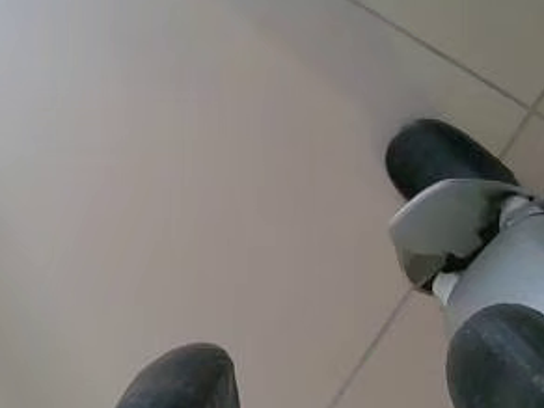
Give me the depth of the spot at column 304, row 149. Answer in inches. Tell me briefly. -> 26.5 inches.
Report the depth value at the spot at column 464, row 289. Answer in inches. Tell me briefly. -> The spot at column 464, row 289 sits about 10.5 inches away.
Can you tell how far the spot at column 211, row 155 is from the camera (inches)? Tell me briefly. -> About 27.3 inches from the camera.
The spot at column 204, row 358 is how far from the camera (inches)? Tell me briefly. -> Estimated at 3.5 inches.
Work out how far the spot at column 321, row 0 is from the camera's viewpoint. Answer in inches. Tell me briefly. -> I'd say 25.4 inches.
